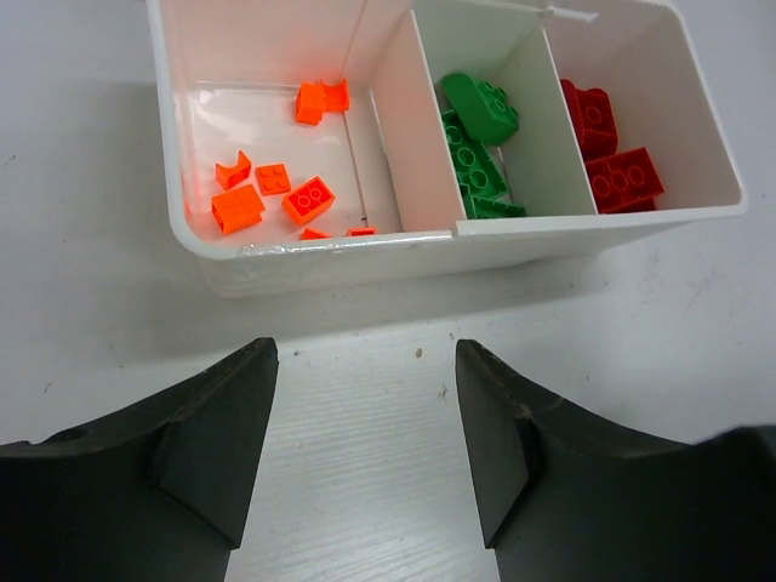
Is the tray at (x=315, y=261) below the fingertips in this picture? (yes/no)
no

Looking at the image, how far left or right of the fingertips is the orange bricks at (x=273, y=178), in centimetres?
5.8cm left

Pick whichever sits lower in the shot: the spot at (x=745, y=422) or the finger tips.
the spot at (x=745, y=422)

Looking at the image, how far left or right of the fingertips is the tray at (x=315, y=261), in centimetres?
2.4cm left

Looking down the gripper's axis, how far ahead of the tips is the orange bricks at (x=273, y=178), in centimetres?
13.3cm

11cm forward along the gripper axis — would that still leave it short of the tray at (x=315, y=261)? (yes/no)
no

